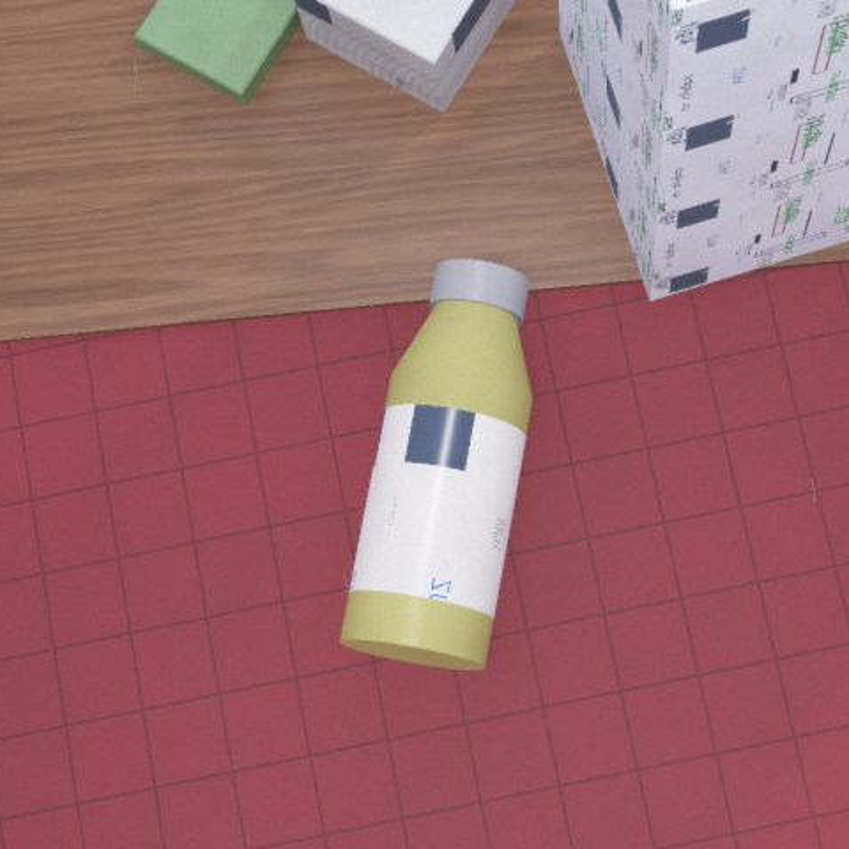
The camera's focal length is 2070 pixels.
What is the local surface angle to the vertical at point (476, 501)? ~55°.
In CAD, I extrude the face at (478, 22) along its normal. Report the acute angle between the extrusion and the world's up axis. ~90°.
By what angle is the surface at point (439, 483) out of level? ~3°.
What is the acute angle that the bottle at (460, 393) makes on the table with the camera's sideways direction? ~79°.
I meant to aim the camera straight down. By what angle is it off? ~14°.
